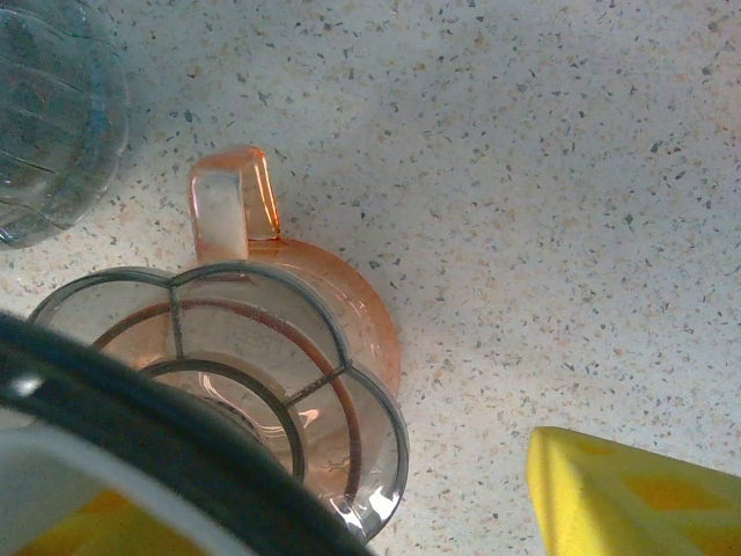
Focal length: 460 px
**Question:** What left-right shift would put the TCP in line with the orange cup at column 365, row 307, in metres?
**Answer:** left by 0.005

**Question:** Tell me whether the jaws would still fall short of the orange cup at column 365, row 307 once pushed 0.04 meters along their axis. (Y/N)
**Answer:** Y

